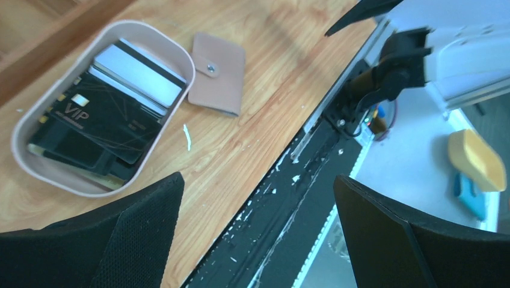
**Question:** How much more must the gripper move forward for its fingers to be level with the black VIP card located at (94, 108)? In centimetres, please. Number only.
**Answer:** 10.7

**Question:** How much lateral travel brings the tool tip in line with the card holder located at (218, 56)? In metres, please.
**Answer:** left by 0.059

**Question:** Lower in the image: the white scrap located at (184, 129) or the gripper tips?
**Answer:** The gripper tips.

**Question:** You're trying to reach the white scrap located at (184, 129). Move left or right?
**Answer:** left

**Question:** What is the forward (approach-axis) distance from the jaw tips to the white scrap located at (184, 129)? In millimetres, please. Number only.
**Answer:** 141

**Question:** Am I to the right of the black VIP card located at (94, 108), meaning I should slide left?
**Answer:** Yes.

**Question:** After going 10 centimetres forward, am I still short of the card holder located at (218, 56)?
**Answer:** Yes.

